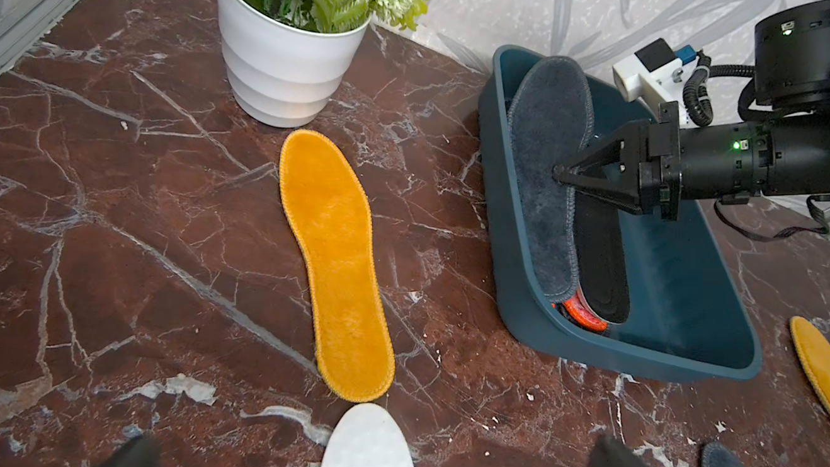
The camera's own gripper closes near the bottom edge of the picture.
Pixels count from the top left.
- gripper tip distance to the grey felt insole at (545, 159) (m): 0.396
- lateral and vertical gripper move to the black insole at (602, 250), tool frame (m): right by 0.230, down by 0.133
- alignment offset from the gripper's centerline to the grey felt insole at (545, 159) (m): right by 0.172, down by 0.056
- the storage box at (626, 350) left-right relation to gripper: right
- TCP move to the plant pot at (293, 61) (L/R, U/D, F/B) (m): left by 0.067, up by 0.042, forward by 0.288
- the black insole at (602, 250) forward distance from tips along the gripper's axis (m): 0.311
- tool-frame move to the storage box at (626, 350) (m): right by 0.188, down by 0.138, forward by 0.182
